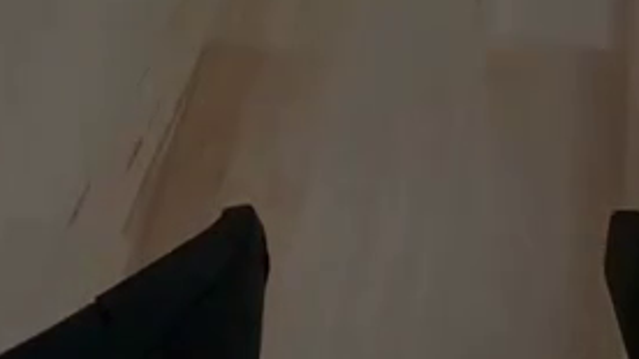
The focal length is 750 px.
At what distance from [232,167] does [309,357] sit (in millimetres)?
62

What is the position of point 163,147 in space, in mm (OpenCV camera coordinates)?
(-48, -10, 236)

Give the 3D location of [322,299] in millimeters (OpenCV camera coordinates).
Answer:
(1, 33, 209)

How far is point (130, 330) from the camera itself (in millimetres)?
72

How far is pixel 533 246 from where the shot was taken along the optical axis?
0.689ft

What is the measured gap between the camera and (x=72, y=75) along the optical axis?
252 mm

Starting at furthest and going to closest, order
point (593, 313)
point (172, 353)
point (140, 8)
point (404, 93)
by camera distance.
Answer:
point (140, 8)
point (404, 93)
point (593, 313)
point (172, 353)

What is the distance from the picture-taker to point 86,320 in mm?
74

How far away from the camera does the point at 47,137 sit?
24.1 cm

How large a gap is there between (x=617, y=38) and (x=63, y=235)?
184 millimetres

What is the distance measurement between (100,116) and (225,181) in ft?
0.159

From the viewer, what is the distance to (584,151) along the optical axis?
22.2cm

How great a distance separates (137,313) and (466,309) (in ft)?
0.470

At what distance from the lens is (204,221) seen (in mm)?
223

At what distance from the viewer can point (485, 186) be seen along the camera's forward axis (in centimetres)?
22.0

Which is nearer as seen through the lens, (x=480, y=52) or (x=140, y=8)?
(x=480, y=52)

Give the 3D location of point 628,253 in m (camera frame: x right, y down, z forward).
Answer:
(0.041, 0.010, 0.098)

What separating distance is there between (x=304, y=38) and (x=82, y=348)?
0.193 m

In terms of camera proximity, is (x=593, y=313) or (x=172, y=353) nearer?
(x=172, y=353)

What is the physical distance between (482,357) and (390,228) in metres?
0.044

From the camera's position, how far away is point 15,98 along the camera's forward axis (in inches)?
9.82

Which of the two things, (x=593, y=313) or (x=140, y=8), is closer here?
(x=593, y=313)

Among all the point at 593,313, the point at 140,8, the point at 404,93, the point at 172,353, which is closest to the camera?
the point at 172,353
